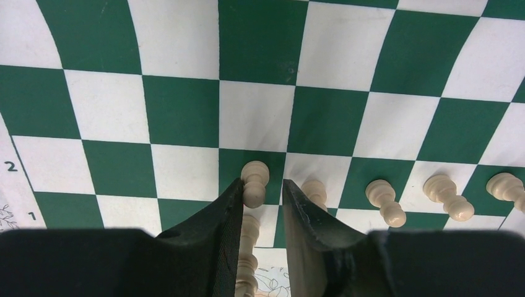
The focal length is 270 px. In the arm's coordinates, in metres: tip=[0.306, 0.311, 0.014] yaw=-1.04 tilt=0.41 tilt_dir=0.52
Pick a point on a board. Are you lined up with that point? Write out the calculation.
Board: pixel (356, 92)
Spot straight below the gripper: (263, 184)
Gap right in the picture ≈ 0.046 m
Gap up in the picture ≈ 0.051 m
Picture right, in the arm's axes = (cos(yaw), sin(yaw)) = (cos(-1.04), sin(-1.04)) = (0.506, -0.862)
Picture up, in the arm's axes = (-sin(yaw), cos(yaw)) = (0.862, 0.506)
Move = gap right × picture right + gap up × picture up = 0.046 × (0.506, -0.862) + 0.051 × (0.862, 0.506) = (0.067, -0.014) m
Target = tip + move = (0.306, 0.311) + (0.067, -0.014) = (0.373, 0.297) m
Distance to move = √(0.067² + (-0.014)²) = 0.068 m
Lined up (within 0.02 m)? 0.068 ≥ 0.02, so no
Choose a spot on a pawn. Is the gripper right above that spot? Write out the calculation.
Pawn: pixel (379, 192)
Spot straight below the gripper: (263, 184)
Gap right in the picture ≈ 0.066 m
Gap up in the picture ≈ -0.005 m
Picture right, in the arm's axes = (cos(yaw), sin(yaw)) = (cos(-1.04), sin(-1.04)) = (0.506, -0.862)
Picture up, in the arm's axes = (-sin(yaw), cos(yaw)) = (0.862, 0.506)
Move = gap right × picture right + gap up × picture up = 0.066 × (0.506, -0.862) + (-0.005) × (0.862, 0.506) = (0.029, -0.059) m
Target = tip + move = (0.306, 0.311) + (0.029, -0.059) = (0.335, 0.252) m
Distance to move = √(0.029² + (-0.059)²) = 0.066 m
Lined up (within 0.02 m)? 0.066 ≥ 0.02, so no
